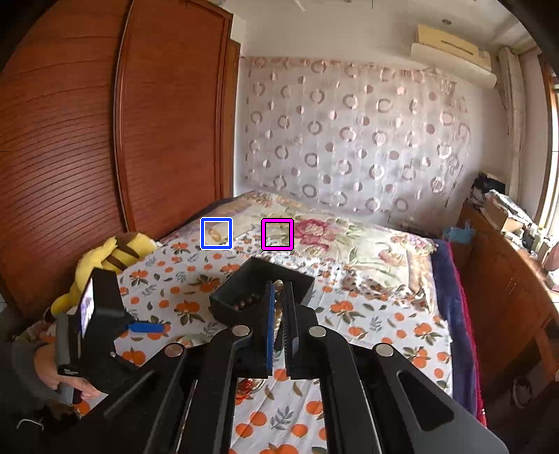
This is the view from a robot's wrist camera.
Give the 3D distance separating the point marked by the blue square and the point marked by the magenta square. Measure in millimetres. approx. 320 millimetres
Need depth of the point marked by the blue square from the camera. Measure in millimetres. approx. 1008 millimetres
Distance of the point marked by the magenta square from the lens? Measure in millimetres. approx. 1140 millimetres
